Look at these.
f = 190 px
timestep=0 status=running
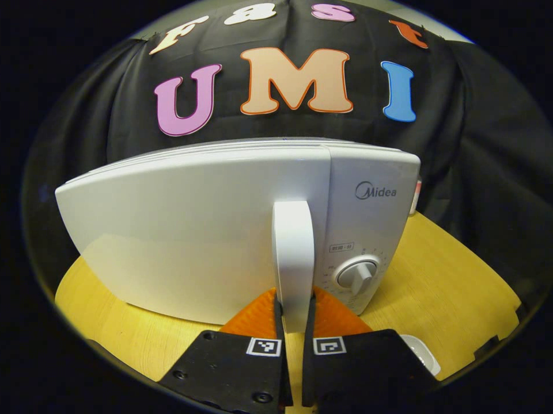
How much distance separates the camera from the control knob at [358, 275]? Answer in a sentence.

It's about 12.8 cm away.

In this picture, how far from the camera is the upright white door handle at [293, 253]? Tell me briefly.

Estimated at 8.9 cm.

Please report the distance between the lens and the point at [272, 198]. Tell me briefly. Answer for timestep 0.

Approximately 10.5 cm.

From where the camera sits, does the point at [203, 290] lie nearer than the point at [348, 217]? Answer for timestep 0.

No.

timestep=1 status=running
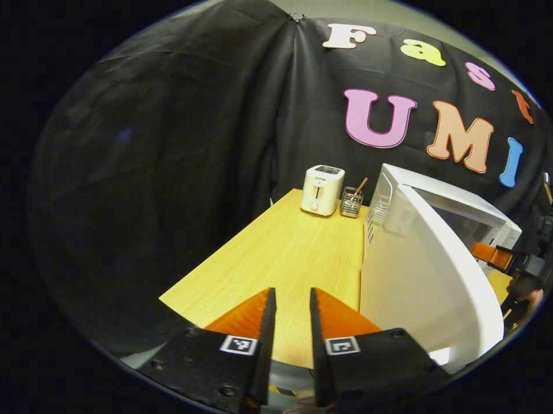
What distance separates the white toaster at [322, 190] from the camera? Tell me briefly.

Estimated at 58.4 cm.

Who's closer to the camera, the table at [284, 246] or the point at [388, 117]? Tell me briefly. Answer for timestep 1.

Looks like the table at [284, 246].

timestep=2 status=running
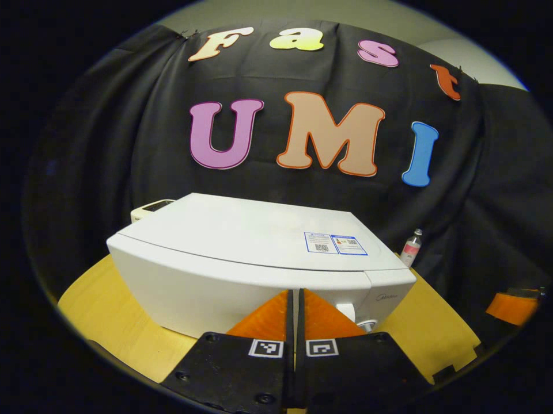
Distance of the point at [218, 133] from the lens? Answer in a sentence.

It's roughly 60.5 cm from the lens.

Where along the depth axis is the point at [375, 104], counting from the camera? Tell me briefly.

Maybe 46.9 cm.

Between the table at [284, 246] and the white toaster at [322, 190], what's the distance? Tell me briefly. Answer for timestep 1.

Close to 25.7 cm.

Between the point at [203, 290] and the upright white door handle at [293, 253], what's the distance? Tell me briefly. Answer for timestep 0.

Around 11.5 cm.

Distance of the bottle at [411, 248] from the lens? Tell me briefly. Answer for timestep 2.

Depth: 47.2 cm.

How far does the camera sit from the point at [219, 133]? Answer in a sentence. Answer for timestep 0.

I'd say 53.9 cm.

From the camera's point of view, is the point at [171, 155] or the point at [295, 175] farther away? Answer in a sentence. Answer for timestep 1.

The point at [295, 175] is the more distant one.

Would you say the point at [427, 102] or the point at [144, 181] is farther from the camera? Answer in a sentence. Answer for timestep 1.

It's the point at [427, 102].

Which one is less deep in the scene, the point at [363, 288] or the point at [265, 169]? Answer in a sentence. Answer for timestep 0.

The closer one is the point at [265, 169].

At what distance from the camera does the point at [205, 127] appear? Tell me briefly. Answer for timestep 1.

Roughly 48.4 cm.

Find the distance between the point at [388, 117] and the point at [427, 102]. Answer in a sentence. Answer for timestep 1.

My estimate is 21.0 cm.

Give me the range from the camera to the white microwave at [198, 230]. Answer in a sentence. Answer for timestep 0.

The white microwave at [198, 230] sits about 11.6 cm away.

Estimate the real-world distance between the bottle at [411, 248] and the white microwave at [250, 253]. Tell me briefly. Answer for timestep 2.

Straight line: 55.4 cm.

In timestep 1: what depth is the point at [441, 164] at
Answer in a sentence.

The point at [441, 164] sits about 50.9 cm away.

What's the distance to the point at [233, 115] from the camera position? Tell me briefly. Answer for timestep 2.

Approximately 56.9 cm.

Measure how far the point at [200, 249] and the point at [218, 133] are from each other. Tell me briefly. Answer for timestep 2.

Roughly 56.6 cm.

